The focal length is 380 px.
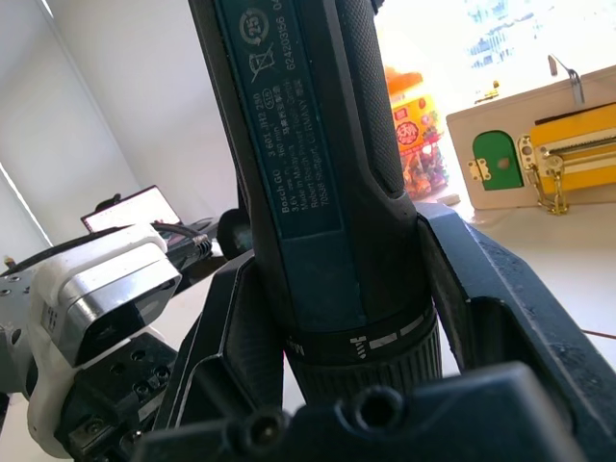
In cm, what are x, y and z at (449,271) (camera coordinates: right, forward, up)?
(2.4, 6.2, -0.7)

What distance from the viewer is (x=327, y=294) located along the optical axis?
0.242ft

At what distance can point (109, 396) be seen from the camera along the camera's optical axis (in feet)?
0.499

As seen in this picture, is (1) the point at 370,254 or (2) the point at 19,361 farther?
(2) the point at 19,361

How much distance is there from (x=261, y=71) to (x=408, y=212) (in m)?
0.039

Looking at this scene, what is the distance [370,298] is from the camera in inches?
2.90

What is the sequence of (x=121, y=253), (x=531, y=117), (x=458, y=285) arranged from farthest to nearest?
1. (x=531, y=117)
2. (x=121, y=253)
3. (x=458, y=285)

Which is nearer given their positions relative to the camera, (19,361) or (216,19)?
(216,19)

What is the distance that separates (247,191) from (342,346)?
3.7 cm

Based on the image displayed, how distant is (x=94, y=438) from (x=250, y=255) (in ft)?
0.410

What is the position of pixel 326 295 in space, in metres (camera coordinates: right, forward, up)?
(0.004, 0.074, -0.013)

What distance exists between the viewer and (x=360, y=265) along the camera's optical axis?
7.2 cm

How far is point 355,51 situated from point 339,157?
1.8 centimetres

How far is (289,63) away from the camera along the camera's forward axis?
0.063 meters

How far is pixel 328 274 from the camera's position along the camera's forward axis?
73mm

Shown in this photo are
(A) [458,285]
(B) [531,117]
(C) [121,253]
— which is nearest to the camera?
(A) [458,285]

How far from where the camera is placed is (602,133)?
0.336 metres

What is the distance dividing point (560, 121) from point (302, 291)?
0.390 m

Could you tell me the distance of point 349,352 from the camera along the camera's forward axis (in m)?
0.077

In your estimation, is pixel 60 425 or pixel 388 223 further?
pixel 60 425

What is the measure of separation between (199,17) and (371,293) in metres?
0.061

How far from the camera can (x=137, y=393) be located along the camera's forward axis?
158mm

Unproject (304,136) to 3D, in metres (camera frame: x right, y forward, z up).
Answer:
(-0.001, 0.066, 0.016)
